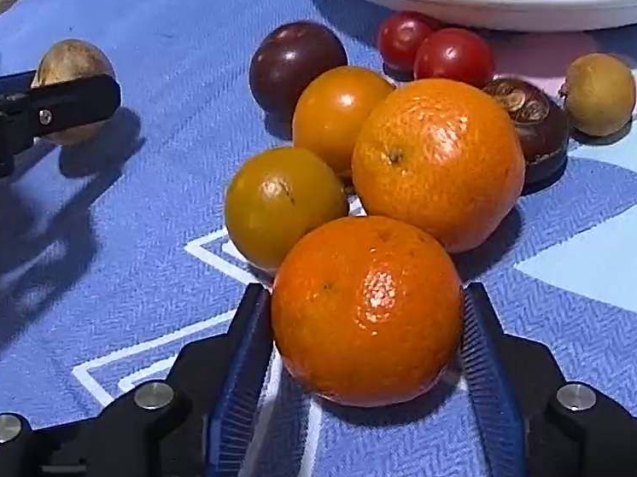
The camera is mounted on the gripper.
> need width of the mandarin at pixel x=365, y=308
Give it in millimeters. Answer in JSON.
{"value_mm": 41}
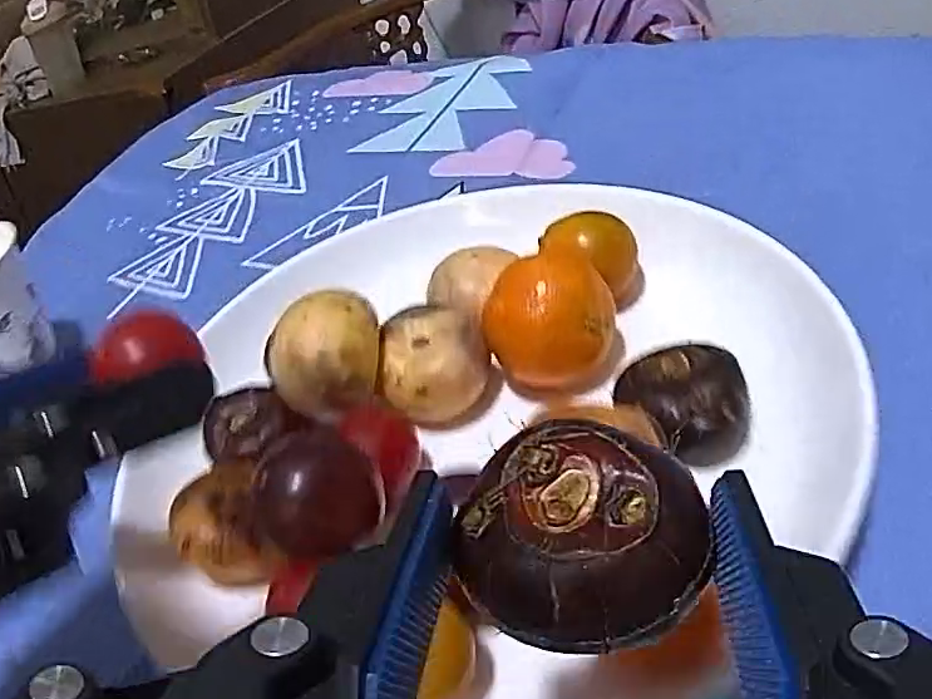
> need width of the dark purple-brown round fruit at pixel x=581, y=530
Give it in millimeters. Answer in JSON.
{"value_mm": 41}
